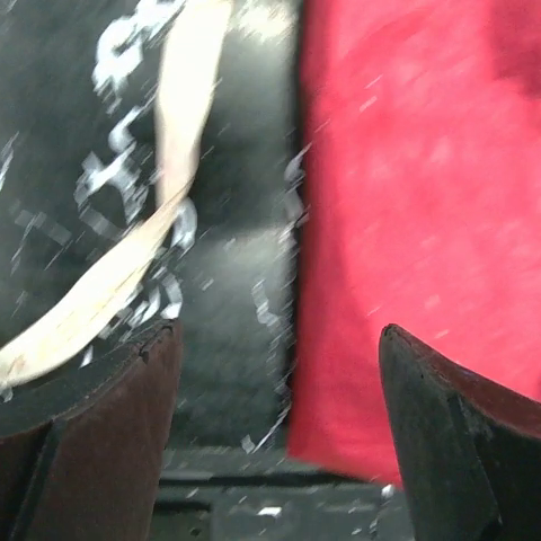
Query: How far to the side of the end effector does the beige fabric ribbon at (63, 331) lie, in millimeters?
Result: 105 millimetres to the left
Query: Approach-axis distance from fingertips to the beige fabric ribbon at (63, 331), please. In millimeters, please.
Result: 47 millimetres
